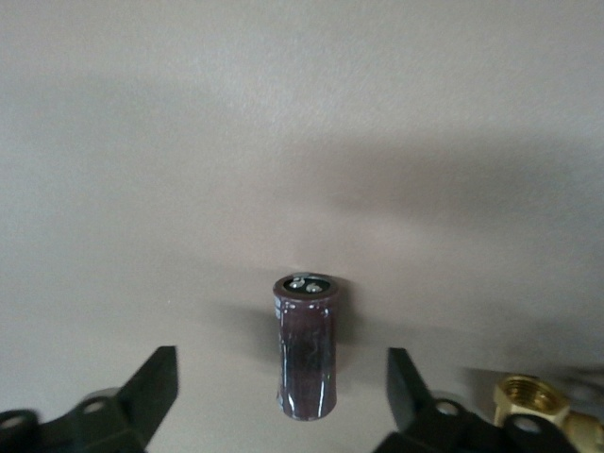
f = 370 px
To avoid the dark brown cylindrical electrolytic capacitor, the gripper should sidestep left.
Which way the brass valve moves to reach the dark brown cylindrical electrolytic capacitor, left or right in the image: left.
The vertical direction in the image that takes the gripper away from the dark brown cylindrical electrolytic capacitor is down.
